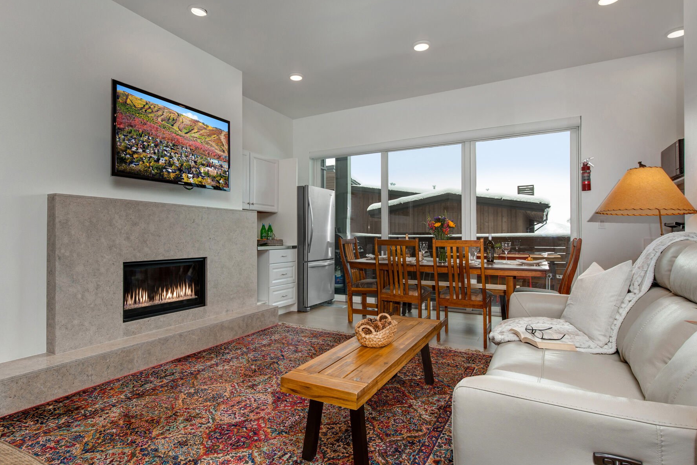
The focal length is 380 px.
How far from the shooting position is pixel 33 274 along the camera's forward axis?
2.48 m

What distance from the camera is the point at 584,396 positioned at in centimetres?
100

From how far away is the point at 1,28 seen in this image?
237cm

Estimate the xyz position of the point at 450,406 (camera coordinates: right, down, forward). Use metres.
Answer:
(0.62, 1.04, 2.29)

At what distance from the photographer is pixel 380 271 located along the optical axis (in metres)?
4.16

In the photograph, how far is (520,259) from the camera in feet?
14.5

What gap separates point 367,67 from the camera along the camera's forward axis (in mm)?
4263

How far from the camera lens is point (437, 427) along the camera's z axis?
6.49ft

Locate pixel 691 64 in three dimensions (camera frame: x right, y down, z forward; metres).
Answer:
(2.15, -1.05, 2.44)

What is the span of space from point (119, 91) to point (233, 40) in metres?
1.24

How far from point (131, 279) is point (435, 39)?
3.47 metres

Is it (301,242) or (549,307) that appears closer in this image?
(549,307)

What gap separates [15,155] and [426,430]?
301cm

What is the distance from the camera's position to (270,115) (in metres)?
5.55

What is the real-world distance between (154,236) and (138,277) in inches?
14.1

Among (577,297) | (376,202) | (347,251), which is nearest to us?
(577,297)

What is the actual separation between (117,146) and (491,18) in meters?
3.27

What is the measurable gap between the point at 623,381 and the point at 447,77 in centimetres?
390

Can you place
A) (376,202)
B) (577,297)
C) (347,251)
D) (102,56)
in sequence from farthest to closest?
(376,202) → (347,251) → (102,56) → (577,297)

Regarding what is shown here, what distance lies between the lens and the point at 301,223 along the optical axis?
508 centimetres

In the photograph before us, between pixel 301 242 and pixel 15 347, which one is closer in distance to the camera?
pixel 15 347

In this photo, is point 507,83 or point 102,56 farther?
point 507,83

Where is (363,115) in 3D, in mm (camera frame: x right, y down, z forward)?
(214, -1702, 5547)
